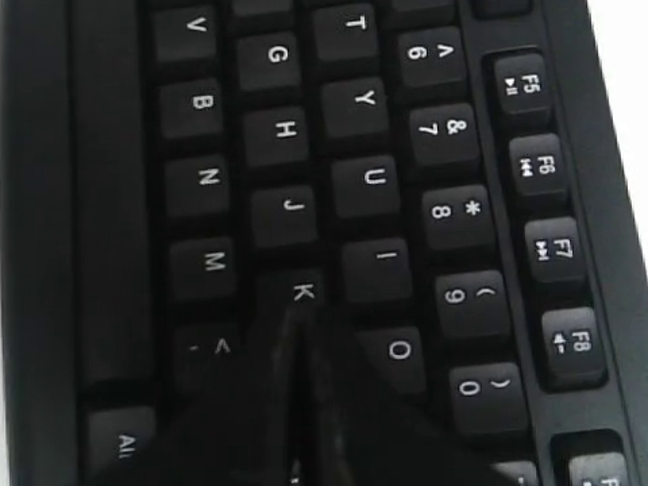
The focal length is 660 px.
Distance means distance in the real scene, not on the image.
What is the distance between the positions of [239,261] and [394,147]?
4.4 centimetres

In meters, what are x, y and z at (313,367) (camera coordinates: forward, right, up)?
(0.093, -0.001, -0.017)

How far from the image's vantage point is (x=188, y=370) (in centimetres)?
14.6

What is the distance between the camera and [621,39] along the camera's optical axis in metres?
0.173

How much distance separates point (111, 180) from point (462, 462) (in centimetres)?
11.1

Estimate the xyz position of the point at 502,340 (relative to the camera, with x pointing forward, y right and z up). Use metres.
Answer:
(0.145, 0.038, -0.021)

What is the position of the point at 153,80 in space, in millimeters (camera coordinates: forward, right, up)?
(158, -41, 39)

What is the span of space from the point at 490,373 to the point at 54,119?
116mm

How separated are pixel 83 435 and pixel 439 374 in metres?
0.078

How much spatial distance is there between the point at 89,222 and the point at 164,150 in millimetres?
24

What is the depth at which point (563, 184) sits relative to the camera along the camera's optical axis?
0.149m

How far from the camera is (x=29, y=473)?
147mm

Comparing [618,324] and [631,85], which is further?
[631,85]

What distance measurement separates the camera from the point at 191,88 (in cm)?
15.5

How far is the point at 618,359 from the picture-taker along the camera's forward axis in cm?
14.5

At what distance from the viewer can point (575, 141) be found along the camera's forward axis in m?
0.153

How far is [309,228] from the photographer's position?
149 mm

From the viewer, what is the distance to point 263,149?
0.501 ft

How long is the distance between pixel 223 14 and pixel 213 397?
0.108m

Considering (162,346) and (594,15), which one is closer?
(162,346)
